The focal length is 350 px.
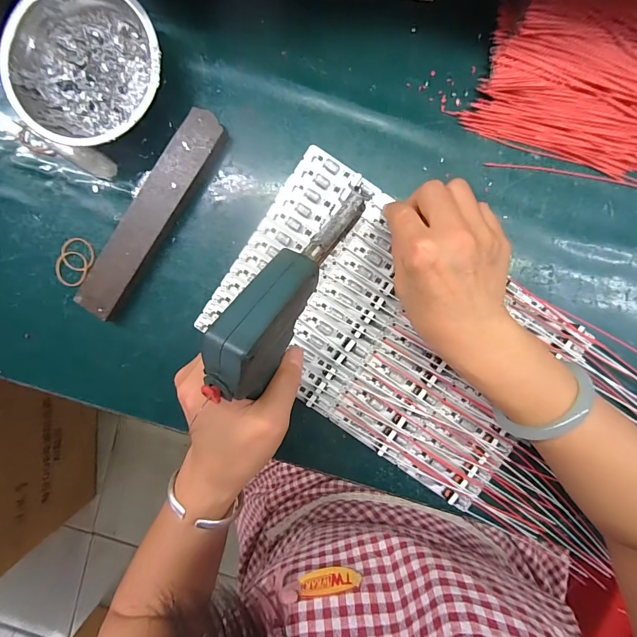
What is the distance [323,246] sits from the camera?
0.774 ft

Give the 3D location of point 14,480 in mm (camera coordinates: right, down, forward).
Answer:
(-700, 372, 817)

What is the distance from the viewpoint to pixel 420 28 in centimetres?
29.9

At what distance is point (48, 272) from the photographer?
336 mm

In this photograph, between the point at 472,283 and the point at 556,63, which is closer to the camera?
the point at 472,283

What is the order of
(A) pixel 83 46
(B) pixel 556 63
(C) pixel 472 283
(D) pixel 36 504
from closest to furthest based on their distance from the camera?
(C) pixel 472 283 → (B) pixel 556 63 → (A) pixel 83 46 → (D) pixel 36 504

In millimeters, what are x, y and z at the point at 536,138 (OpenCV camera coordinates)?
(183, -152, 299)

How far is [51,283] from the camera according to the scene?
337mm

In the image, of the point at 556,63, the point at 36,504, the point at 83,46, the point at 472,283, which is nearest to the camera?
the point at 472,283

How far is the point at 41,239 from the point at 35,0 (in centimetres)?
18.8

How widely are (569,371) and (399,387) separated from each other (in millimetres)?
125

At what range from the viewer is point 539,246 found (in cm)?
30.9

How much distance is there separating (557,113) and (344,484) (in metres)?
0.417

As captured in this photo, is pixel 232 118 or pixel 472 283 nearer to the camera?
pixel 472 283

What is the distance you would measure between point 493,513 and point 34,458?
1.035 metres

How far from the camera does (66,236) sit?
332 mm

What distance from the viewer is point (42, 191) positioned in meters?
0.330

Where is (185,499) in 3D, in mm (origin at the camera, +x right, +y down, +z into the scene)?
(-100, 135, 266)

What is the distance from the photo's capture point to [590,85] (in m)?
0.279

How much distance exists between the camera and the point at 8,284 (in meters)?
0.342

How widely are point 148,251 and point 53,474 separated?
978mm

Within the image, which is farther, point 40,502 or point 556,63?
point 40,502

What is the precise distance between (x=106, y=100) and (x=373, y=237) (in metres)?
0.263
